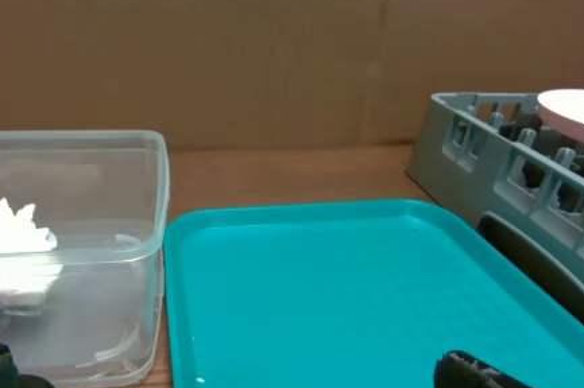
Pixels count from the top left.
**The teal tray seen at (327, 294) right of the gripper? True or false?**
true

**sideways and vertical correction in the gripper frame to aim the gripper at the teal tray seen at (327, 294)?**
right: 81 millimeters; down: 147 millimeters

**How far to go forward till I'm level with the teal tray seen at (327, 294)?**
around 226 millimeters

